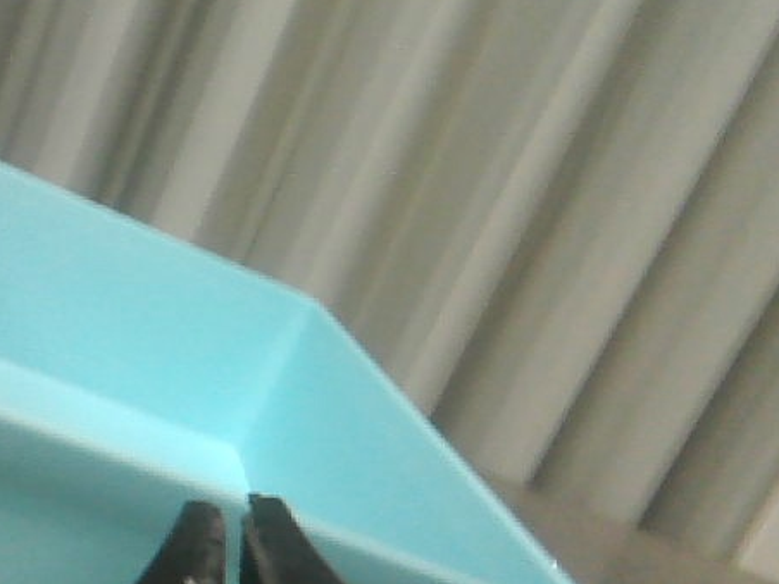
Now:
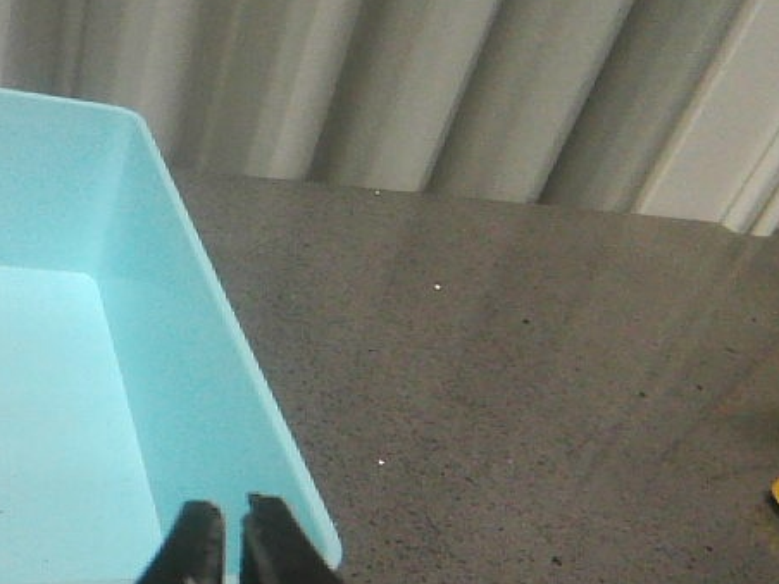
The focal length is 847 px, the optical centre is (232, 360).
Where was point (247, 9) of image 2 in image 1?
[392, 281]
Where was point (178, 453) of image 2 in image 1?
hidden
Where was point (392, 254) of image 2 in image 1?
hidden
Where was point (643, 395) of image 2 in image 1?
out of view
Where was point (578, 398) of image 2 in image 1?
out of view
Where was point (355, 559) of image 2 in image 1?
out of view
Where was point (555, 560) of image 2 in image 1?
out of view
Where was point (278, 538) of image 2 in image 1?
on the gripper
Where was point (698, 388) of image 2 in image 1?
out of view
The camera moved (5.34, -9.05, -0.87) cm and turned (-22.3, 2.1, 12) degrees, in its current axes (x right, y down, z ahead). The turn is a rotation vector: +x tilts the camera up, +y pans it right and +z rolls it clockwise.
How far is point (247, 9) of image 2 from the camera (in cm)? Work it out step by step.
Same point in image 1: (392, 281)
Lens distortion: small
With the camera's turn undone = (392, 281) rotated by (22.3, -2.1, -12) degrees = (319, -114)
Shift in y = -114 - 9 = -123 px
Pixels from centre = -114 - 360 = -474 px
Depth = (focal length * move down - pixels from centre * move ahead) / shift = (847 * (-9.05) - (-474) * (-0.87)) / (-123) = (-7665.35 - 412.38) / (-123) = -8077.73 / (-123) = 65.7 cm
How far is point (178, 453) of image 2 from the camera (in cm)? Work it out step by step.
Same point in image 1: hidden, so can't triangulate
Estimated depth ≈ 33.8 cm
